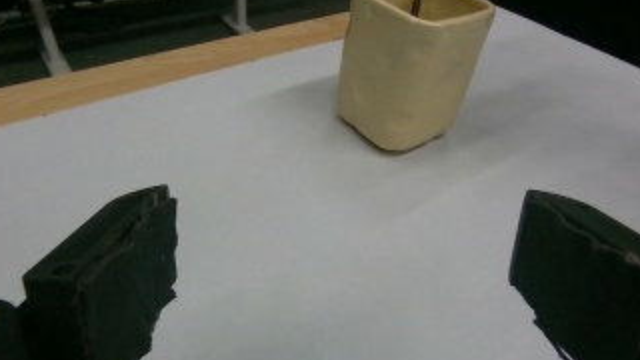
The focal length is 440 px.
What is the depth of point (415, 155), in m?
0.357
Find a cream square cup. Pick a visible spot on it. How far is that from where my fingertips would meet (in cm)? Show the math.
Where the fingertips would meet: pixel (341, 227), depth ≈ 11.4 cm
Cream square cup: pixel (411, 53), depth ≈ 28.9 cm
Ahead = object depth − fingertip depth = 28.9 − 11.4 = 17.5 cm
Right of the fingertips ≈ 6.2 cm
Down from the fingertips ≈ -10.5 cm
Distance = √(ahead² + right² + down²) = √(17.5² + 6.2² + (-10.5)²) = 21.3 cm
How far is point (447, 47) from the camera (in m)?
0.289
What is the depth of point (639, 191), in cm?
35.2
